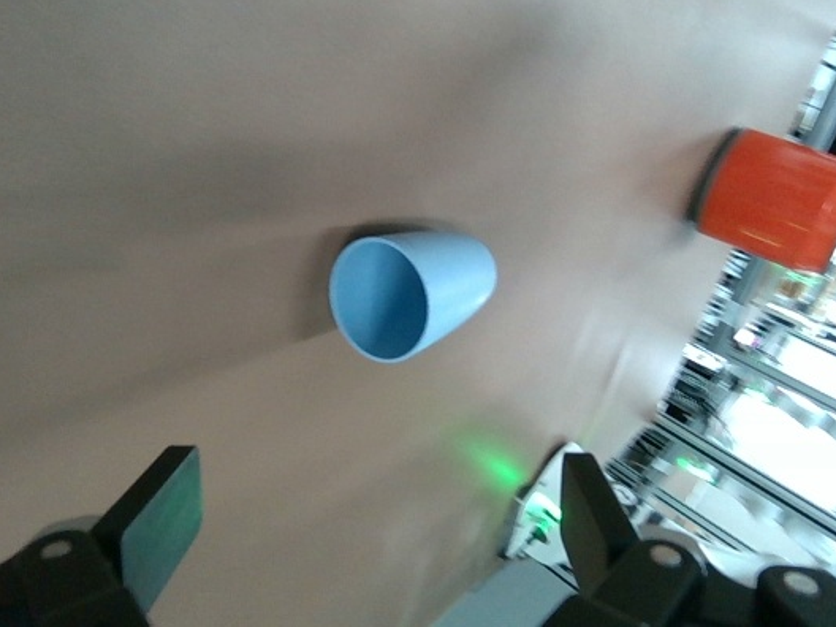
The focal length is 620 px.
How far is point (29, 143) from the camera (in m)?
0.230
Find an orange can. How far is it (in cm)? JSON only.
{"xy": [779, 198], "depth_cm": 88.8}
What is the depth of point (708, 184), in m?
0.952
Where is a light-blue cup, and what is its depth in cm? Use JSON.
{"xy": [406, 290], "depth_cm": 42.9}
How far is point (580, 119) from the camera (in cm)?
56.1
